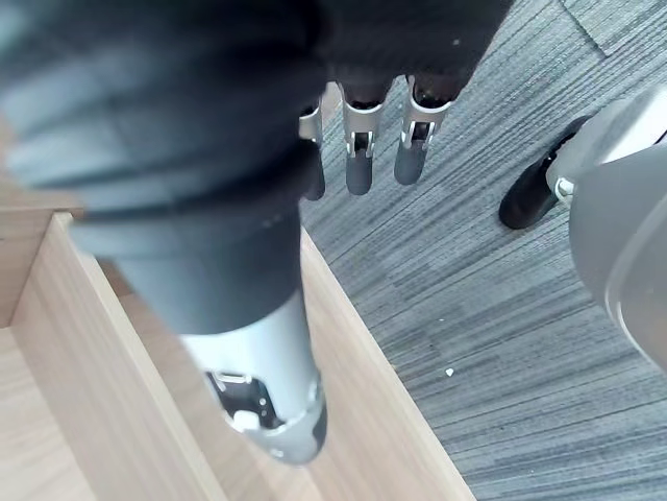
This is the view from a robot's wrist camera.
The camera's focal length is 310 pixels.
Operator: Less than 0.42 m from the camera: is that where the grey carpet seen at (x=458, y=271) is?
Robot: No.
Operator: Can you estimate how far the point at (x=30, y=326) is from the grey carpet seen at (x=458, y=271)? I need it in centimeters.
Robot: Roughly 73.9 cm in a straight line.
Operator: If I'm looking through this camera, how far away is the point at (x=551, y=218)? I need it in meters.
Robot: Roughly 0.514 m from the viewpoint.
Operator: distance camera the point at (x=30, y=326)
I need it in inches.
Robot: Close to 19.9 in.
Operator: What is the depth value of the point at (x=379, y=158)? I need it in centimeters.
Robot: Approximately 63.4 cm.
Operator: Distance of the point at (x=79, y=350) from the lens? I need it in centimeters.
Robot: Looks like 42.8 cm.
